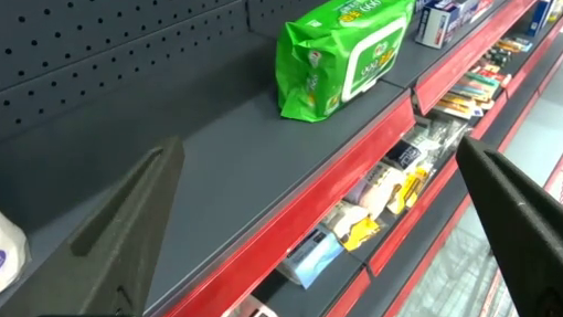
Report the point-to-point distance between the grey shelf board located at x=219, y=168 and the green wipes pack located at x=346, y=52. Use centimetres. About 17.2 cm apart.
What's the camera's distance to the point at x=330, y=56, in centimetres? 35.7 cm from the camera.
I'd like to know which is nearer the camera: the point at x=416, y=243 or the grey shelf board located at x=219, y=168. The grey shelf board located at x=219, y=168.
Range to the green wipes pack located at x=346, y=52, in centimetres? About 36.4 cm from the camera.
